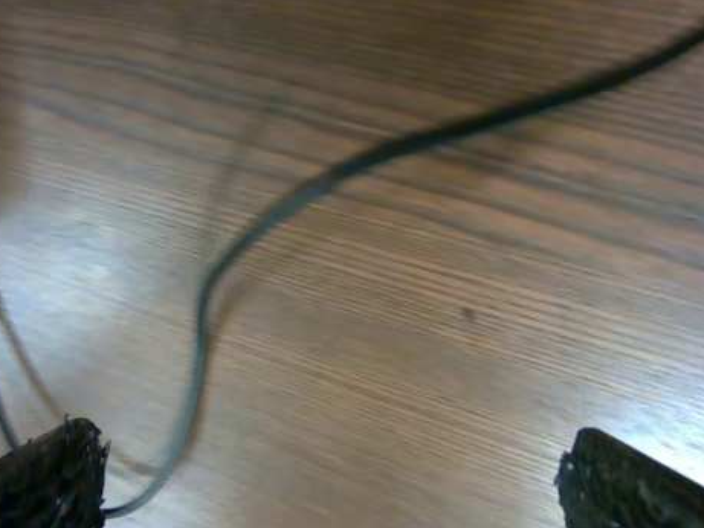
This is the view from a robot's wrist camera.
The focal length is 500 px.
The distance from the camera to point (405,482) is 189mm.
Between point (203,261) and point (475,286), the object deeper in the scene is point (203,261).
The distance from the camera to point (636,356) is 149mm.
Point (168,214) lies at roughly 186mm from the camera.
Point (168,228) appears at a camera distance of 187mm.
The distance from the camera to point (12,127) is 196mm.
